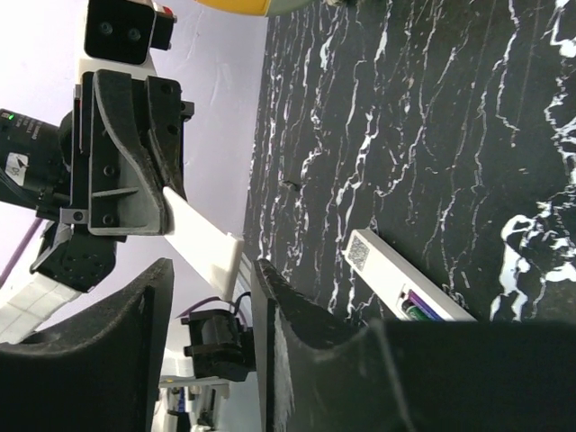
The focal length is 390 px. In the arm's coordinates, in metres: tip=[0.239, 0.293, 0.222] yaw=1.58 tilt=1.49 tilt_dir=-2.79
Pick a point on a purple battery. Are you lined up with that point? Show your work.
Purple battery: pixel (413, 296)
Where the gripper would land, going straight down: (213, 266)
Offset right in the image: about -0.115 m, ignoring height (the point only appears right of the landing spot because of the viewpoint)
Offset up in the image: about 0.011 m, ignoring height (the point only appears below the landing spot because of the viewpoint)
Image right, in the arm's axes = (cos(yaw), sin(yaw)) = (cos(1.58), sin(1.58)) = (-0.009, 1.000)
Image up, in the arm's axes = (-sin(yaw), cos(yaw)) = (-1.000, -0.009)
Move = offset right * image right + offset up * image up = -0.115 * (-0.009, 1.000) + 0.011 * (-1.000, -0.009) = (-0.010, -0.115) m
New position = tip + move = (0.239, 0.293) + (-0.010, -0.115) = (0.229, 0.178) m
Length of the move = sqrt((-0.010)^2 + (-0.115)^2) = 0.115 m
Lined up (within 0.02 m)? 0.115 >= 0.02, so no
